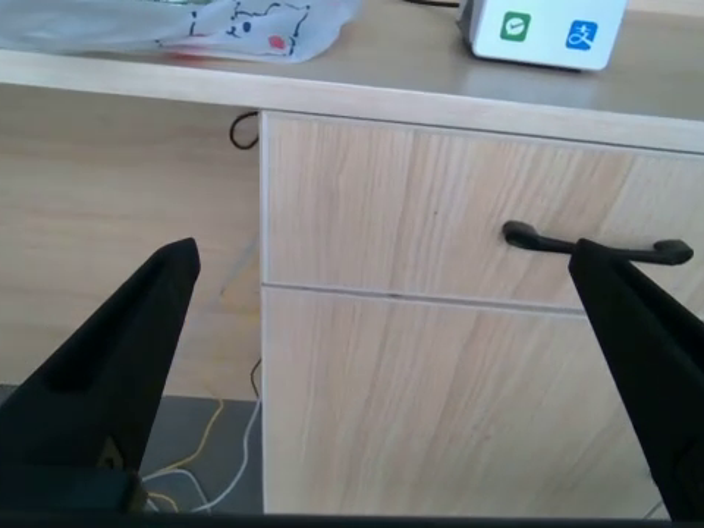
Operator: Is the point at (433, 50) in front of the point at (122, 85), as seen from the camera?
(A) No
(B) Yes
Robot: A
Operator: Is the point at (540, 429) in front of the point at (245, 382), as seen from the camera?
(A) No
(B) Yes
Robot: B
Operator: Is the point at (697, 500) in front of the point at (311, 474), as seen from the camera?
(A) Yes
(B) No
Robot: A
Operator: What depth would a depth sensor at the camera report for the point at (439, 383)?
(A) 65.6 cm
(B) 99.7 cm
(C) 43.2 cm
(D) 151.6 cm
Robot: C
Operator: Straight-line distance, the point at (697, 500) to the point at (433, 50)?
(A) 18.6 cm
(B) 32.2 cm
(C) 10.8 cm
(D) 55.7 cm
Robot: B
Operator: Give me the direct distance from the point at (311, 474) to the point at (245, 382).
(A) 63.2 cm
(B) 136.5 cm
(C) 29.2 cm
(D) 295.0 cm
Robot: A
